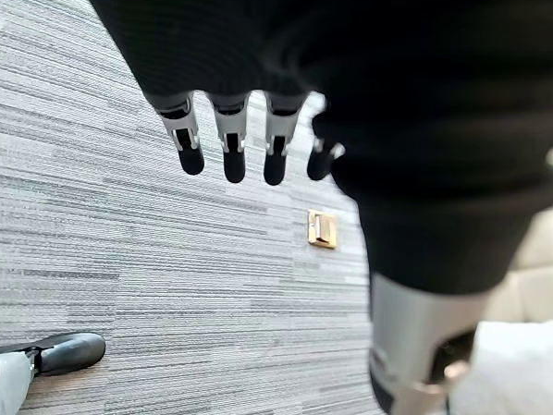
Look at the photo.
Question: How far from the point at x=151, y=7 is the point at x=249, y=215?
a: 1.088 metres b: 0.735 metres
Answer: b

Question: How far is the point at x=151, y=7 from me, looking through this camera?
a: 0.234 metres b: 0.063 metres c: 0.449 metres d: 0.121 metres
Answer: b

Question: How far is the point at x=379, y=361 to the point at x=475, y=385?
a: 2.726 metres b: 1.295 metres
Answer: b

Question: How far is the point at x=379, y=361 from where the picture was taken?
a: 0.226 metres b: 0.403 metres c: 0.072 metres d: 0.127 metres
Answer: c

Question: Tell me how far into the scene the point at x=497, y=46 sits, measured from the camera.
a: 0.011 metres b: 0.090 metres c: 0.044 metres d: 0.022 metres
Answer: c

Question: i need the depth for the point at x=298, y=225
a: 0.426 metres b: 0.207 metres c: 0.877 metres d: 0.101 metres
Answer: c

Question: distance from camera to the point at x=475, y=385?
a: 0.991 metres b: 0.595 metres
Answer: a

